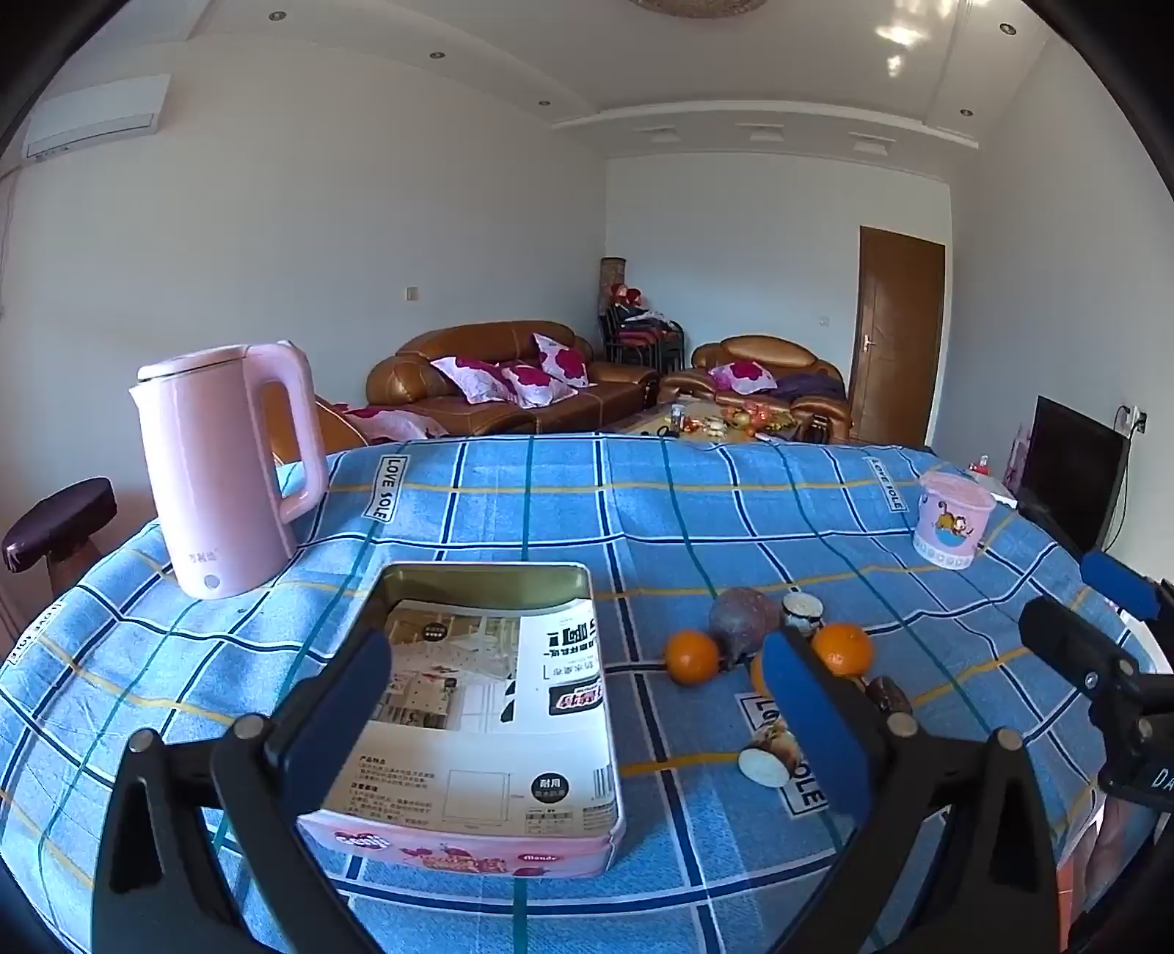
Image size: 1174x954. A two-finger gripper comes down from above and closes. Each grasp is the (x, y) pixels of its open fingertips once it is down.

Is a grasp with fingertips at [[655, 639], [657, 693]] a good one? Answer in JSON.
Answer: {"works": false, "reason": "slips"}

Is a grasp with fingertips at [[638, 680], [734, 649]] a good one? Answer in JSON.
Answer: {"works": false, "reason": "blocked"}

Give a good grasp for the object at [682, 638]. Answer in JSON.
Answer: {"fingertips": [[654, 652], [729, 674]]}

